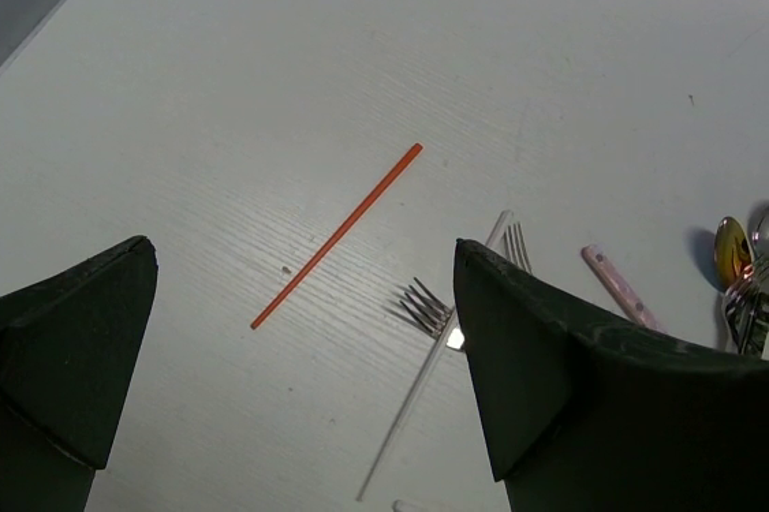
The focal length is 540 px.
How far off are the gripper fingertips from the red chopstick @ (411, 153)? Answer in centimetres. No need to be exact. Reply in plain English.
The gap between the jaw tips and the red chopstick @ (411, 153) is about 29 centimetres.
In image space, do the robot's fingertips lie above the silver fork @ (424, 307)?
Yes.
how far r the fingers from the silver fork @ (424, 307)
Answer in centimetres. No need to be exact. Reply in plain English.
Measured from the fingertips, the silver fork @ (424, 307) is 26 centimetres away.
